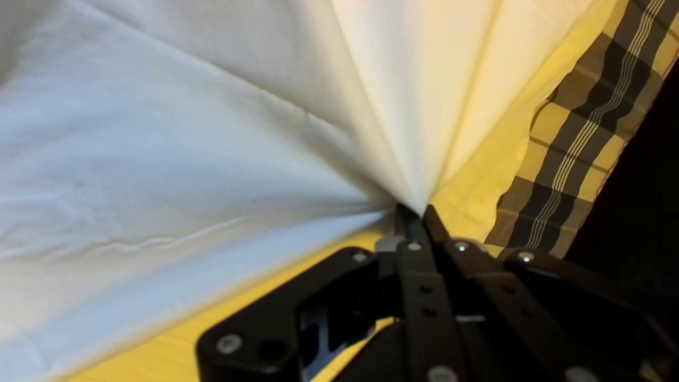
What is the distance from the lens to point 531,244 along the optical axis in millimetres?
895

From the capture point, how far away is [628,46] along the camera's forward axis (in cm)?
77.9

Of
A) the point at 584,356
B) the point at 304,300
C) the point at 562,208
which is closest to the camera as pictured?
the point at 584,356

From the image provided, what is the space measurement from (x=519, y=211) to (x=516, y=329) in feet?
2.740

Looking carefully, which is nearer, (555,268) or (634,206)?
(555,268)

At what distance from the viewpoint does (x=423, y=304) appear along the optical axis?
0.093 meters

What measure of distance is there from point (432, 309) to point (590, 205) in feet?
3.418

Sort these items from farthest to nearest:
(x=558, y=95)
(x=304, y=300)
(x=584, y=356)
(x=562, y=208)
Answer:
(x=562, y=208) → (x=558, y=95) → (x=304, y=300) → (x=584, y=356)

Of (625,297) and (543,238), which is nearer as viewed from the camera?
(625,297)

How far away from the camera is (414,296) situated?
95 mm

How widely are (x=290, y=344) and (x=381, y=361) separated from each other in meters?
0.020

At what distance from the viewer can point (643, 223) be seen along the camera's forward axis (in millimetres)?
900

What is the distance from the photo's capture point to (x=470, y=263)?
11.8 cm

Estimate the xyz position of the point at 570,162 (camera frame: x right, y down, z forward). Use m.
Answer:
(0.505, -0.067, 0.862)

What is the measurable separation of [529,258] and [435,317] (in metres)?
0.048

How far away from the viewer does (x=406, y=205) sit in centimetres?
16.6

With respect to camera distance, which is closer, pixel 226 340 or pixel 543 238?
pixel 226 340

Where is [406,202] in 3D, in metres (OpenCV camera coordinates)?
(0.027, 0.004, 0.167)

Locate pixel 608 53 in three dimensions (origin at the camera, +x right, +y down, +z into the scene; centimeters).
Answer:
(51.7, -27.0, 75.7)

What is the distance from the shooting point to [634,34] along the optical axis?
0.774m

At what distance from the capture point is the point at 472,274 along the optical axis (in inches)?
4.30

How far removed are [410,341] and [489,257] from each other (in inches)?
2.27
